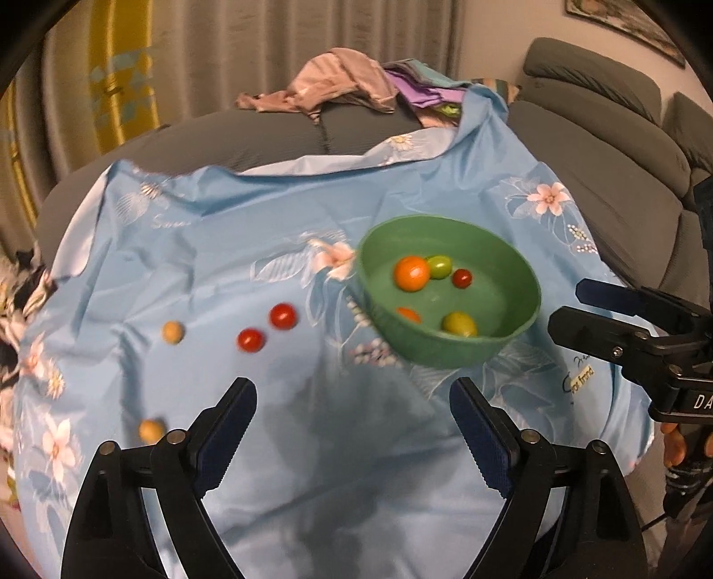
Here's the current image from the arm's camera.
Q1. Compare the depth of the green bowl at x=526, y=285 and the blue floral cloth at x=267, y=214; which is closer to the camera?
A1. the green bowl

Q2. ok so the spot at pixel x=571, y=323 and the spot at pixel x=167, y=283, which one is further away from the camera in this shot
A2. the spot at pixel x=167, y=283

Q3. Which is more close to camera, the spot at pixel x=383, y=470 or the spot at pixel x=208, y=207?
A3. the spot at pixel x=383, y=470

Q4. How far would I have to move to get from the blue floral cloth at x=267, y=214 to the spot at pixel x=167, y=283 in a straight line?
A4. 24.3 centimeters

Q5. I'd like the distance from the camera to the spot at pixel x=459, y=503.
A5. 15.5 centimeters

Q6. The spot at pixel x=398, y=157 vs the spot at pixel x=186, y=253: is the first one nearer the camera? (Y/N)
A6. N

